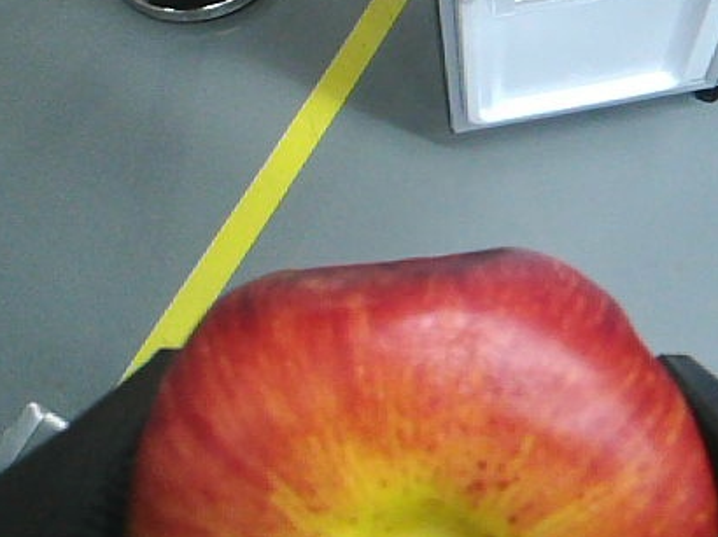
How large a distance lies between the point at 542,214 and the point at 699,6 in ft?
1.140

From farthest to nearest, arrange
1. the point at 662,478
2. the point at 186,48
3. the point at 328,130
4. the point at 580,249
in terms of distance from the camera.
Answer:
the point at 186,48
the point at 328,130
the point at 580,249
the point at 662,478

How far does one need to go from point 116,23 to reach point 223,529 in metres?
1.464

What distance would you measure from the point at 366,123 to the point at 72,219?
1.483ft

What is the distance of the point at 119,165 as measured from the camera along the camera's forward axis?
133.2 cm

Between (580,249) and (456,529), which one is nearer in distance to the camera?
(456,529)

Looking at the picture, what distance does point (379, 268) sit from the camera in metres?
0.104

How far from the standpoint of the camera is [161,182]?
4.292ft

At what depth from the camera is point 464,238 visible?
1197mm

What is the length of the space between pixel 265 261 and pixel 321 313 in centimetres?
114.7

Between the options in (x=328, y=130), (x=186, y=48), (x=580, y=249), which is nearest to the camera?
(x=580, y=249)

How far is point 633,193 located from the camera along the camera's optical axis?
3.867 feet

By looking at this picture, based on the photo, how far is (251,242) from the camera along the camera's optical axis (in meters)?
1.247

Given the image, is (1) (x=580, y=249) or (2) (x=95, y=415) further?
(1) (x=580, y=249)

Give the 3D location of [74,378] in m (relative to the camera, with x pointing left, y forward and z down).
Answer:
(0.378, 1.217, 0.145)

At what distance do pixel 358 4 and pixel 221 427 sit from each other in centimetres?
135.4

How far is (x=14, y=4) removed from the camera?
1.485 metres

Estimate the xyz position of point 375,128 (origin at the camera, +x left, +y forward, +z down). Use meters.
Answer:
(-0.024, 1.281, -0.209)

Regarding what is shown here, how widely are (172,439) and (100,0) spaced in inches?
59.05

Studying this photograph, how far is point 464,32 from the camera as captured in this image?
37.51 inches

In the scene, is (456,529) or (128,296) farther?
(128,296)

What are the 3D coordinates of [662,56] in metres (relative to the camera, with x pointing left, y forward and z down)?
(-0.394, 1.083, -0.275)

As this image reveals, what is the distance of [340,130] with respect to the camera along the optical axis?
129.1cm
